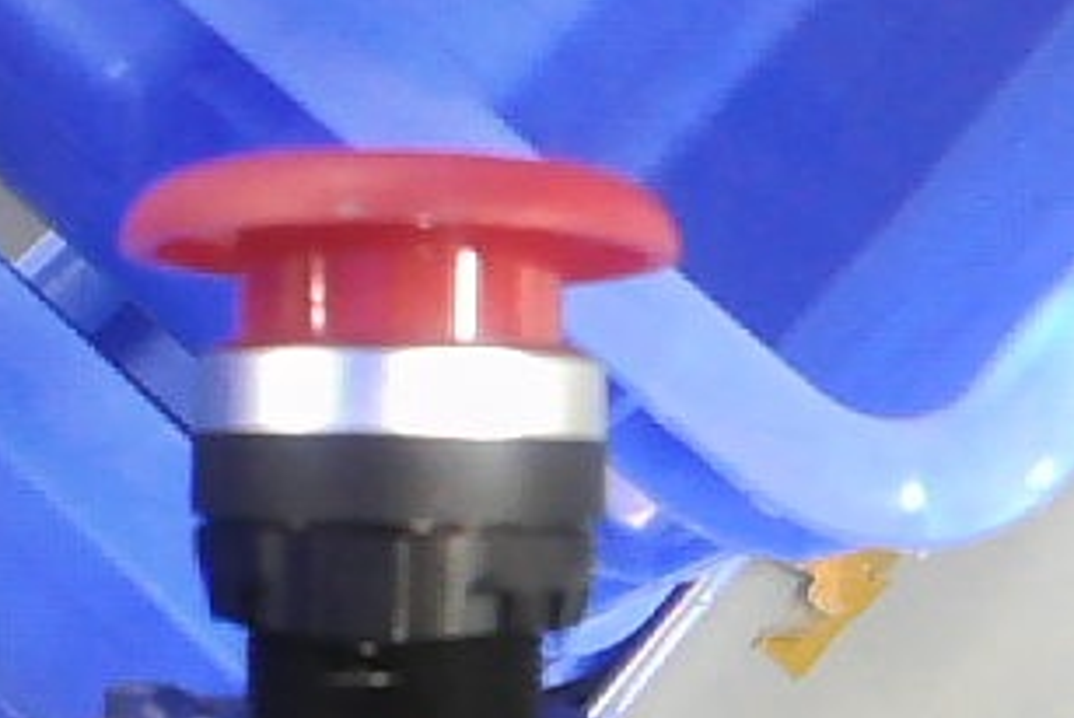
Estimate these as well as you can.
the blue crate distance from viewpoint ... 0.194 m
the red button physical width ... 0.011 m
length (the red button) ... 0.035 m
camera depth of the red button ... 0.101 m
